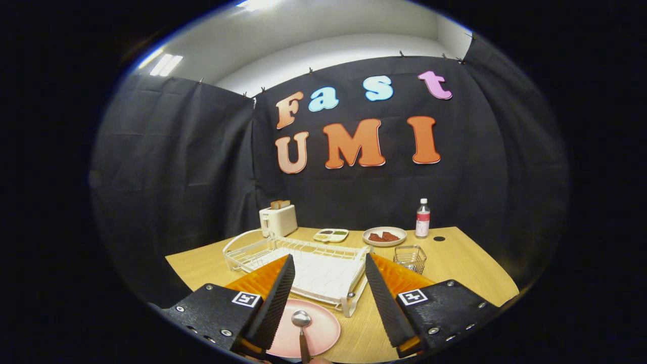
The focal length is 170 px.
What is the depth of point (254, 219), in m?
1.156
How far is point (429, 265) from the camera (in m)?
0.379
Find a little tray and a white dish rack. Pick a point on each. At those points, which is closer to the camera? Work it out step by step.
Little tray: at (330, 235), depth ≈ 72.7 cm
White dish rack: at (308, 263), depth ≈ 48.8 cm
Compare the depths: 48.8 < 72.7
Closer: white dish rack
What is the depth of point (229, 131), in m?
1.077
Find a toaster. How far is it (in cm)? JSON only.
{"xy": [278, 220], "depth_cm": 72.2}
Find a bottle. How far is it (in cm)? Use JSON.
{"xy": [422, 218], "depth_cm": 58.5}
